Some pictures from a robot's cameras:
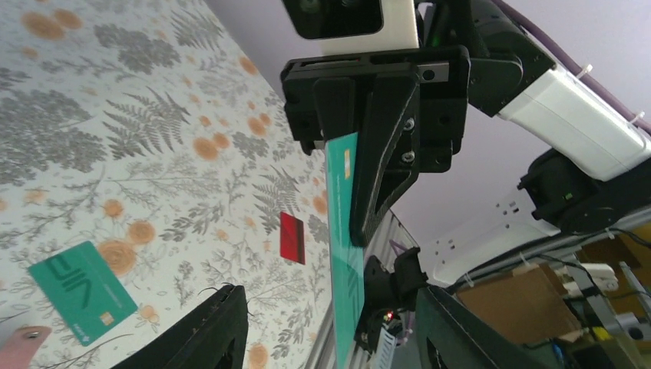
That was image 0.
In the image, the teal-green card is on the left.
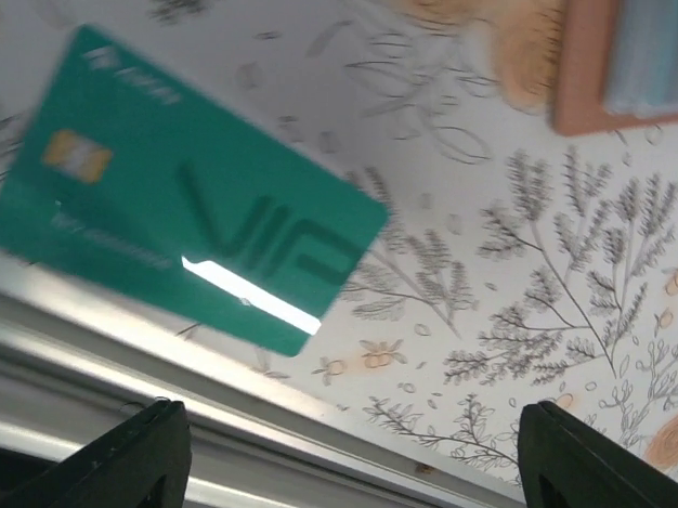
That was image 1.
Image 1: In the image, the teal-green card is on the left.
